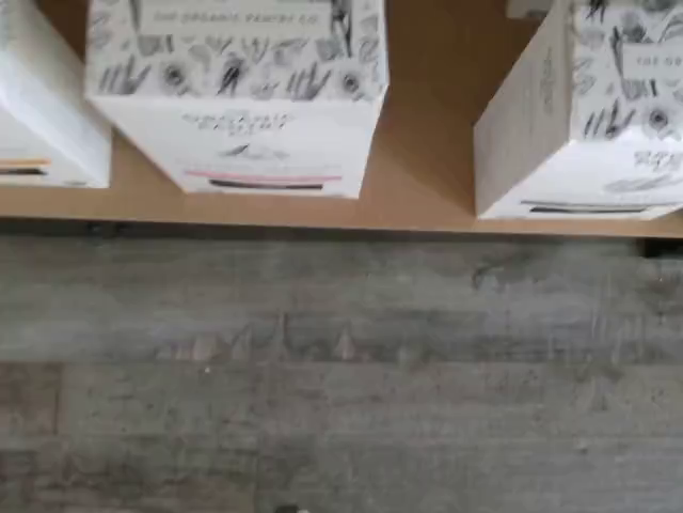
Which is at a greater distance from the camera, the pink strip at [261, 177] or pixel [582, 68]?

The pink strip at [261, 177].

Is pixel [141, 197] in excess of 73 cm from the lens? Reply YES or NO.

NO.

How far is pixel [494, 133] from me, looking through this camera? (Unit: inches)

15.3 in.

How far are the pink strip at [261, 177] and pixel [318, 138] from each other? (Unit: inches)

3.2 in.

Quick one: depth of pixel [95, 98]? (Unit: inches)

10.4 in.

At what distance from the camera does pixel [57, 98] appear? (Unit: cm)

34.8 cm.

